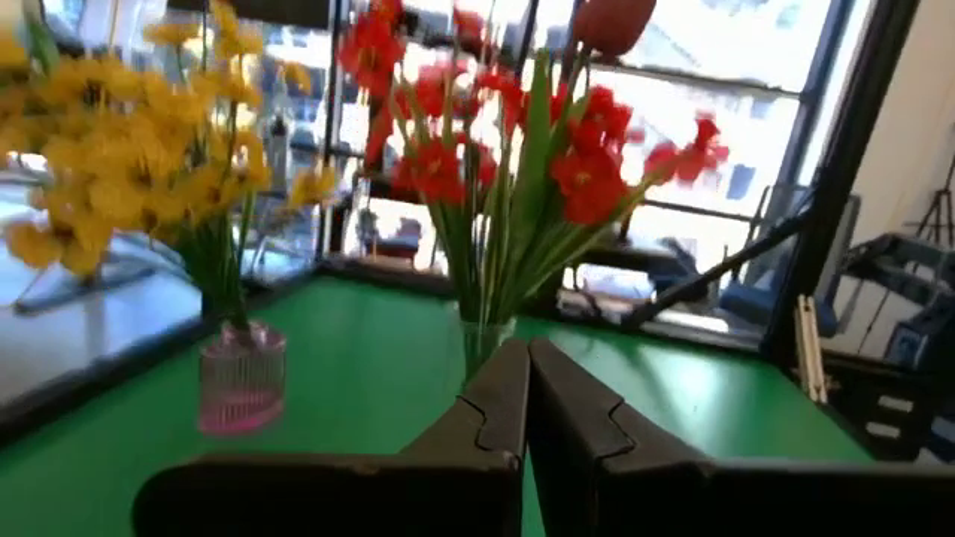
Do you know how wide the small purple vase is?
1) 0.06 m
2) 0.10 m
1) 0.06 m
